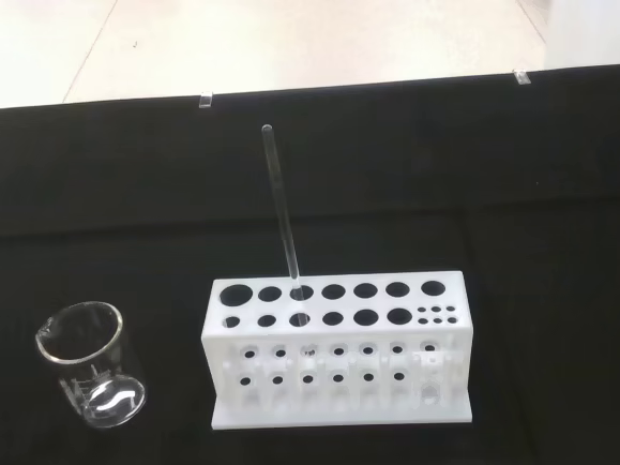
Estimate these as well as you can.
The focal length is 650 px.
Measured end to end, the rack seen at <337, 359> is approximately 0.227 metres.
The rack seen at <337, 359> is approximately 0.132 metres in width.
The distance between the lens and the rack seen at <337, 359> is 0.563 metres.
